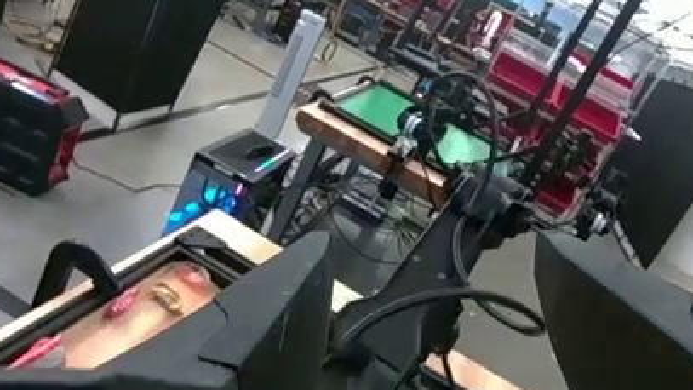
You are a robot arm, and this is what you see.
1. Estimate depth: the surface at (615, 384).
Depth: 76 mm.
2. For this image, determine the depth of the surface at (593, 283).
80 mm, roughly.
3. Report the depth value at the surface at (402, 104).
2507 mm or so.
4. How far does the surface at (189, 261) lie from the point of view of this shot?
838 mm.
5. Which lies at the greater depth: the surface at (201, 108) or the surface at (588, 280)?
The surface at (201, 108), by depth.
